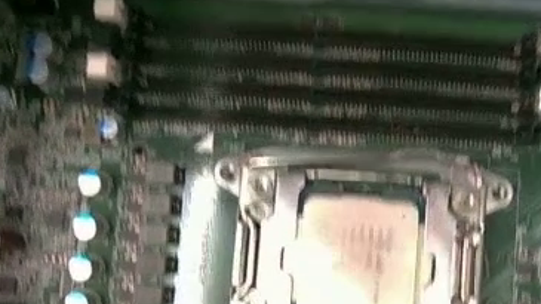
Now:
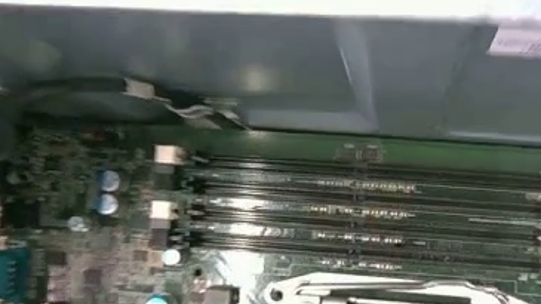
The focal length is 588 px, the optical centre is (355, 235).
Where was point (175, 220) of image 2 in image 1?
[114, 84]
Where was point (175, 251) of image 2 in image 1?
[113, 122]
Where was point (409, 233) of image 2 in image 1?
[374, 103]
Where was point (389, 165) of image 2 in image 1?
[351, 32]
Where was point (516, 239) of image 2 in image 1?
[489, 110]
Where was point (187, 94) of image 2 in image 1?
out of view
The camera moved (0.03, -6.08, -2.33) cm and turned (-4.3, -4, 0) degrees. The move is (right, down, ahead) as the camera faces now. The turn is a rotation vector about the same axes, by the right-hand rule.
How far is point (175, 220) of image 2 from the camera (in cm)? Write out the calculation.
Match in image 1: (114, 84)
Lens distortion: small
With the camera's turn undone = (114, 84) rotated by (4.3, 4, 0) degrees = (156, 41)
Shift in y = 41 - 220 = -179 px
Pixels from centre = 41 - 235 = -194 px
Depth = (focal length * move down - pixels from centre * move ahead) / shift = (588 * (-6.08) - (-194) * (-2.33)) / (-179) = (-3575.04 - 452.02) / (-179) = -4027.06 / (-179) = 22.5 cm
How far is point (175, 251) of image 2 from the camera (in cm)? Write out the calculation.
Match in image 1: (113, 122)
Lens distortion: small
With the camera's turn undone = (113, 122) rotated by (4.3, 4, 0) degrees = (156, 79)
Shift in y = 79 - 251 = -172 px
Pixels from centre = 79 - 235 = -156 px
Depth = (focal length * move down - pixels from centre * move ahead) / shift = (588 * (-6.08) - (-156) * (-2.33)) / (-172) = (-3575.04 - 363.48) / (-172) = -3938.52 / (-172) = 22.9 cm
